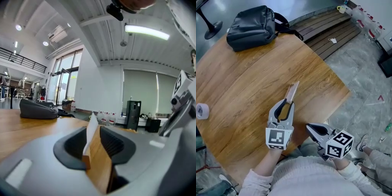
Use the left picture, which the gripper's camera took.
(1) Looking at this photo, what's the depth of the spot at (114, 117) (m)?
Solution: 2.23 m
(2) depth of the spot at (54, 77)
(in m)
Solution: 3.90 m
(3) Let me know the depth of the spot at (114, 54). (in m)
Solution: 2.09 m
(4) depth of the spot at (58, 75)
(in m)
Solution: 4.02 m
